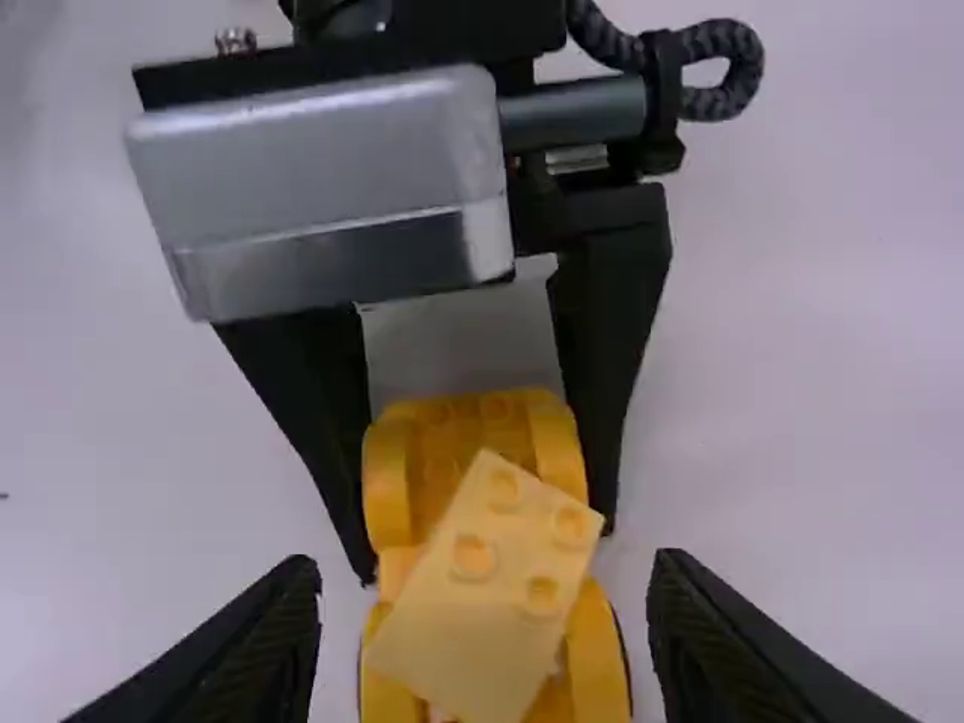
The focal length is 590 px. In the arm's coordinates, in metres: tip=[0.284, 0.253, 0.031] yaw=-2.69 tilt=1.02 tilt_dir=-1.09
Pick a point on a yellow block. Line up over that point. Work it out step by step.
Yellow block: pixel (470, 636)
Going straight down, the gripper lands at: (495, 615)
Error right in the image ~ -0.005 m
Error up in the image ~ -0.003 m
Image right, in the arm's axes = (cos(yaw), sin(yaw)) = (cos(-2.69), sin(-2.69)) = (-0.900, -0.436)
Image up, in the arm's axes = (-sin(yaw), cos(yaw)) = (0.436, -0.900)
Move = error right * image right + error up * image up = -0.005 * (-0.900, -0.436) + (-0.003) * (0.436, -0.900) = (0.003, 0.005) m
New position = tip + move = (0.284, 0.253) + (0.003, 0.005) = (0.287, 0.258) m
Distance to move = sqrt(0.003**2 + 0.005**2) = 0.006 m
Lined up already (within 0.02 m)? 0.006 < 0.02, so yes
